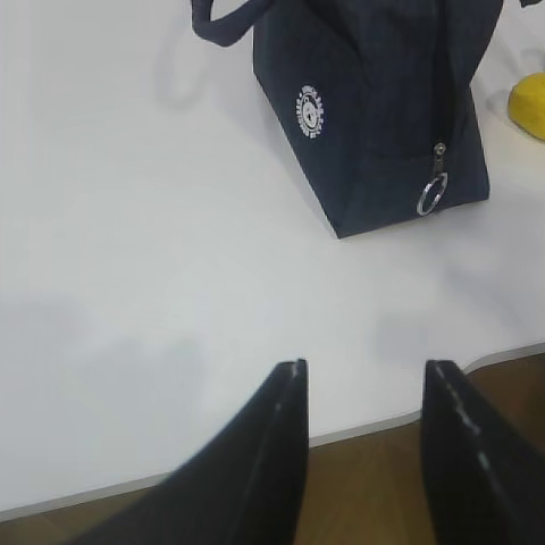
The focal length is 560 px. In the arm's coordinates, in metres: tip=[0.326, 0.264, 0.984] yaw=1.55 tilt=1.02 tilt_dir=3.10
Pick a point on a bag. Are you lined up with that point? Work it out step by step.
Bag: pixel (363, 78)
Spot straight below the gripper: below the image
Gap right in the image: about 0.003 m
Gap up in the image: about 0.216 m
Image right, in the arm's axes = (cos(yaw), sin(yaw)) = (cos(1.55), sin(1.55)) = (0.021, 1.000)
Image up, in the arm's axes = (-sin(yaw), cos(yaw)) = (-1.000, 0.021)
Move = gap right * image right + gap up * image up = 0.003 * (0.021, 1.000) + 0.216 * (-1.000, 0.021) = (-0.216, 0.008) m
Goal = tip + move = (0.326, 0.264) + (-0.216, 0.008) = (0.110, 0.272) m
Distance to move = sqrt((-0.216)^2 + 0.008^2) = 0.216 m
Lined up (within 0.02 m)? 0.216 >= 0.02, so no
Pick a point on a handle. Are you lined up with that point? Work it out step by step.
Handle: pixel (225, 31)
Spot straight below the gripper: below the image
Gap right in the image: about -0.079 m
Gap up in the image: about 0.258 m
Image right, in the arm's axes = (cos(yaw), sin(yaw)) = (cos(1.55), sin(1.55)) = (0.021, 1.000)
Image up, in the arm's axes = (-sin(yaw), cos(yaw)) = (-1.000, 0.021)
Move = gap right * image right + gap up * image up = -0.079 * (0.021, 1.000) + 0.258 * (-1.000, 0.021) = (-0.260, -0.074) m
Goal = tip + move = (0.326, 0.264) + (-0.260, -0.074) = (0.066, 0.190) m
Distance to move = sqrt((-0.260)^2 + (-0.074)^2) = 0.270 m
Lined up (within 0.02 m)? 0.270 >= 0.02, so no
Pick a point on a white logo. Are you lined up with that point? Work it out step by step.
White logo: pixel (311, 114)
Spot straight below the gripper: below the image
Gap right in the image: about -0.029 m
Gap up in the image: about 0.245 m
Image right, in the arm's axes = (cos(yaw), sin(yaw)) = (cos(1.55), sin(1.55)) = (0.021, 1.000)
Image up, in the arm's axes = (-sin(yaw), cos(yaw)) = (-1.000, 0.021)
Move = gap right * image right + gap up * image up = -0.029 * (0.021, 1.000) + 0.245 * (-1.000, 0.021) = (-0.246, -0.024) m
Goal = tip + move = (0.326, 0.264) + (-0.246, -0.024) = (0.080, 0.240) m
Distance to move = sqrt((-0.246)^2 + (-0.024)^2) = 0.247 m
Lined up (within 0.02 m)? 0.247 >= 0.02, so no
